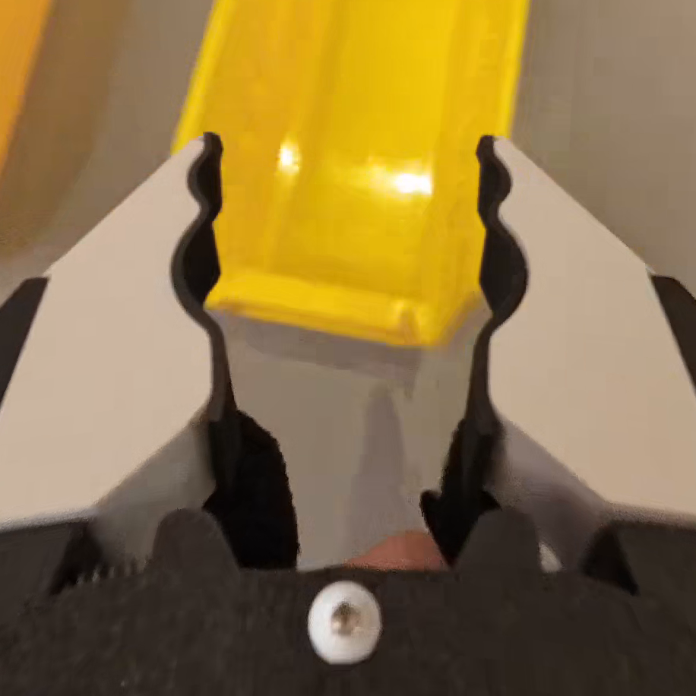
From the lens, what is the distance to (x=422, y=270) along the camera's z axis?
28.6cm

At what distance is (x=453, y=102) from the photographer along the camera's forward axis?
279 mm

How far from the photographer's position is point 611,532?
6.7 cm

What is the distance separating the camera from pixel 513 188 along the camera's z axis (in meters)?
0.11

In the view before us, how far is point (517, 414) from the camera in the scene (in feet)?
0.24

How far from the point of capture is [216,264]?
11.0cm

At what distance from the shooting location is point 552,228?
98 mm
